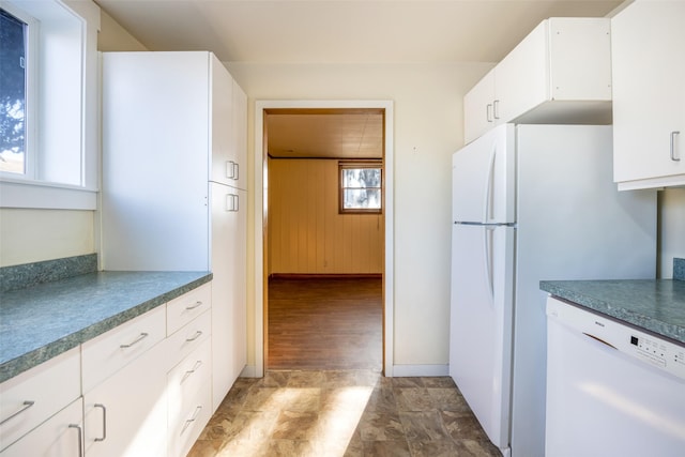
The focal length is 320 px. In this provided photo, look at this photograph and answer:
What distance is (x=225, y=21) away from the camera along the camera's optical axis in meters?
1.89

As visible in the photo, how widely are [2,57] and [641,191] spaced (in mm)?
2970

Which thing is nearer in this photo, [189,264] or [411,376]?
[189,264]

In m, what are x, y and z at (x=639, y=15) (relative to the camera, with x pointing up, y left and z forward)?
(0.84, -1.18, 1.25)

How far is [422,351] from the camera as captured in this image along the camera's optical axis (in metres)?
2.43

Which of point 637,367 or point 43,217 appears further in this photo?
point 43,217

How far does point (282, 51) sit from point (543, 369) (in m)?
2.48

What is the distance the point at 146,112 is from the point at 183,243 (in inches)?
28.9

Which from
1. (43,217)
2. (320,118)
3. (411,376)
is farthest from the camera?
(320,118)

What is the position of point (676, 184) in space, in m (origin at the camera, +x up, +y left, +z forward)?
(0.16, -1.23, 1.16)

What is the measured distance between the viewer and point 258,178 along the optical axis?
7.95 feet

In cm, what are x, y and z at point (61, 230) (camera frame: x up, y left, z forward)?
(-1, 136, 153)

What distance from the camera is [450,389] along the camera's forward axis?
2252 millimetres

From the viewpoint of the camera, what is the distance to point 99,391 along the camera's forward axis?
37.8 inches

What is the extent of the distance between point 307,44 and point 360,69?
456 mm

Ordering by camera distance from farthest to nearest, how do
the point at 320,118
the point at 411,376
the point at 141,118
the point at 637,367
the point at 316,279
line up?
the point at 316,279
the point at 320,118
the point at 411,376
the point at 141,118
the point at 637,367

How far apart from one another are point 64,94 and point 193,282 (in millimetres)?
1143

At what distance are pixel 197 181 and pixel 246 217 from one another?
705 mm

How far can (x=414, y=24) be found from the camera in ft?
6.21

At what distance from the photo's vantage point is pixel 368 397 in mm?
2152

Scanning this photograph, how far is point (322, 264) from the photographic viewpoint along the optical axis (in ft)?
20.6

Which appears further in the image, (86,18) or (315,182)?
(315,182)

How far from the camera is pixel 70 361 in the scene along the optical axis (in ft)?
2.80
